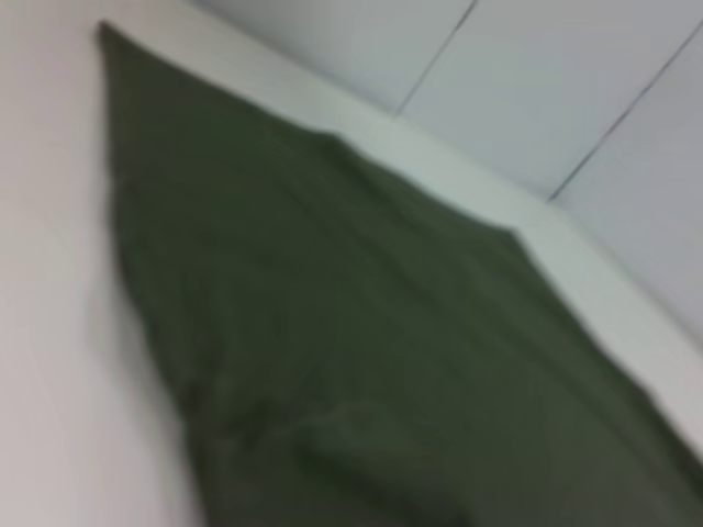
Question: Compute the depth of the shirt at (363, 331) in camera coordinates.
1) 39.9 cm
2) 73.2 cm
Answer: 1

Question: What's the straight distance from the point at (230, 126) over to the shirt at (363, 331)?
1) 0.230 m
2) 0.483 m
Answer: 1

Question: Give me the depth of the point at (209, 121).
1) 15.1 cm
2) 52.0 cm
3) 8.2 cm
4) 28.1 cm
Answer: 2

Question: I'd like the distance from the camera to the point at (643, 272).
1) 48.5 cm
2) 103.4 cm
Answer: 2

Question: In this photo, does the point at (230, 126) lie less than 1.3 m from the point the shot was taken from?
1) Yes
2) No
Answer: 1

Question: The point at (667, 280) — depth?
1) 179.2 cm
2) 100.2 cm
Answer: 2

